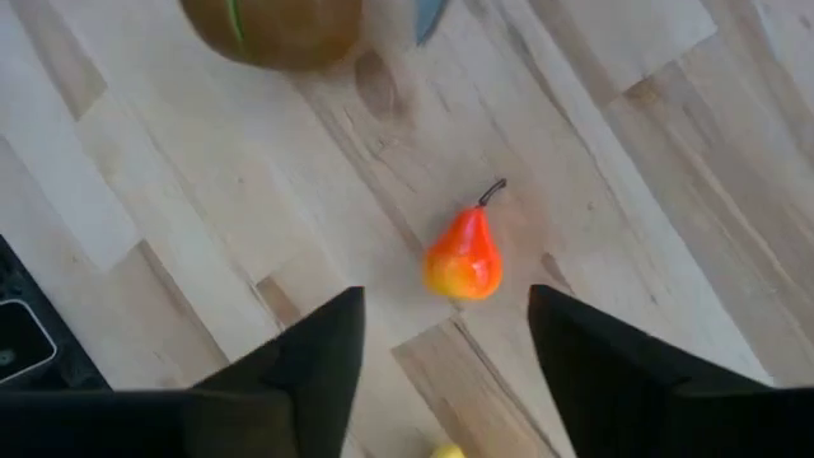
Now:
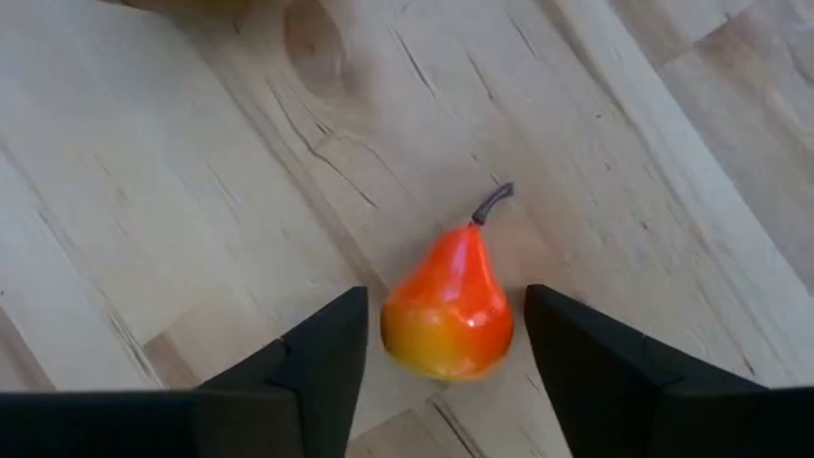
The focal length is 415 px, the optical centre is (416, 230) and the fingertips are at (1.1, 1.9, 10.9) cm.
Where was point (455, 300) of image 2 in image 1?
[466, 253]
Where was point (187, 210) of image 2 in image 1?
[287, 192]
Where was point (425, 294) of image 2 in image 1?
[447, 250]
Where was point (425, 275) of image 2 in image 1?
[447, 238]
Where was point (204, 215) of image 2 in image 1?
[298, 196]
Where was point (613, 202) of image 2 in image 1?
[570, 192]
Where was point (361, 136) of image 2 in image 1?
[406, 146]
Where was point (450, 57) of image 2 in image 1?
[467, 96]
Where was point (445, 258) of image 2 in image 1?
[461, 228]
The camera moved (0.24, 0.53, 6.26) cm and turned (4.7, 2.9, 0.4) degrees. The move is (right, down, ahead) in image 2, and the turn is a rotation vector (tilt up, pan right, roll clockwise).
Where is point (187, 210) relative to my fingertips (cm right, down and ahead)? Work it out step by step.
Match in image 1: (287, 192)
Lens distortion: small
Without the rotation = (287, 192) rotated by (-4.7, -2.9, -0.4) degrees = (264, 227)
Parallax in x = 264 − 187 = 77 px
Pixels from centre = 264 − 416 = -152 px
Depth = (focal length × move right − pixels from centre × move ahead) ÷ parallax = (415 × 0.24 − (-152) × 6.26) ÷ 77 = (99.6 − (-951.52)) ÷ 77 = 1051.12 ÷ 77 = 13.7 cm
Right of the camera = (x − centre x) × depth ÷ focal length = (187 − 416) × 13.7 ÷ 415 = -7.6 cm
Down from the camera = (y − centre y) × depth ÷ focal length = (210 − 230) × 13.7 ÷ 415 = -0.7 cm
Offset = (right, down, depth) − fingertips = (-7.6, -0.7, 13.7) − (1.1, 1.9, 10.9) = (-8.7, -2.6, 2.8) cm
Between the fingers? no
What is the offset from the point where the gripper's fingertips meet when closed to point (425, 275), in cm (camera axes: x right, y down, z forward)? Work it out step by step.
Match in image 1: (447, 238)
Lens distortion: small
Without the rotation = (447, 238) rotated by (-4.7, -2.9, -0.4) degrees = (426, 272)
Parallax in y = 272 − 275 = -3 px, too small to triangulate
Depth by eye ≈ 9.9 cm
Right of the camera = (x − centre x) × depth ÷ focal length = (425 − 416) × 9.9 ÷ 415 = 0.2 cm
Down from the camera = (y − centre y) × depth ÷ focal length = (275 − 230) × 9.9 ÷ 415 = 1.1 cm
Offset = (right, down, depth) − fingertips = (0.2, 1.1, 9.9) − (1.1, 1.9, 10.9) = (-0.9, -0.8, -1.0) cm
Between the fingers? maybe
